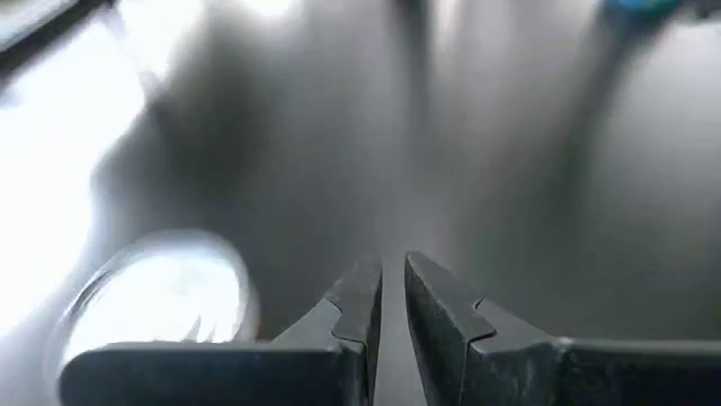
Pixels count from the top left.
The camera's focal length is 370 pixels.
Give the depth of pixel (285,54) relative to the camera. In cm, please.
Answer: 36.7cm.
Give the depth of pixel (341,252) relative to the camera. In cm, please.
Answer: 22.8cm.
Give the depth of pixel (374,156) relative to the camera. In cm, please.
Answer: 27.8cm.
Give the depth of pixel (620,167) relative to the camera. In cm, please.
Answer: 26.6cm.
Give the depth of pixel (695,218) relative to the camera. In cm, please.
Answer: 23.8cm.
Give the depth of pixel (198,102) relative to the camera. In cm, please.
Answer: 32.4cm.
